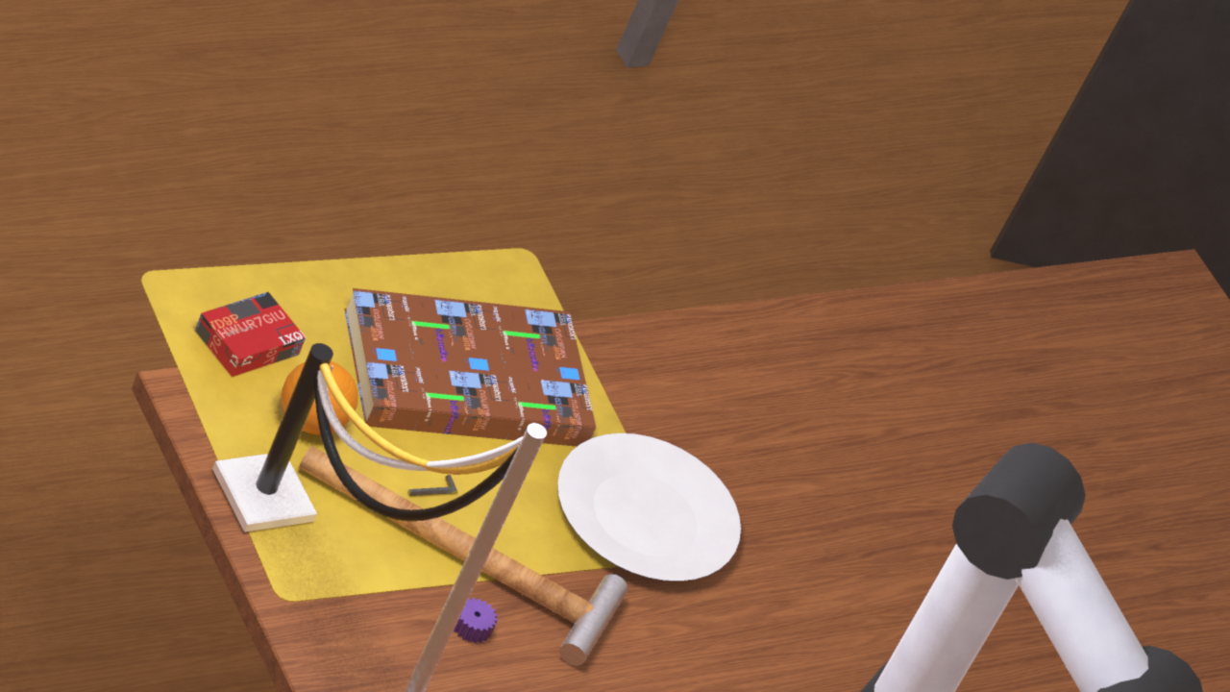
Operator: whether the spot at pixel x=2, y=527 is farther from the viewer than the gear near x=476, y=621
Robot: Yes.
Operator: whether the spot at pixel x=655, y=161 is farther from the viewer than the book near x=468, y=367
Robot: Yes.
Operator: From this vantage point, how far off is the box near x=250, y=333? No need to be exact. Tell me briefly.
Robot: In camera coordinates, the box near x=250, y=333 has a depth of 4.0 metres.
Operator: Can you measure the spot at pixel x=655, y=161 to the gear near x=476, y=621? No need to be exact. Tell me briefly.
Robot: Straight-line distance, the spot at pixel x=655, y=161 to the gear near x=476, y=621: 1.6 metres.
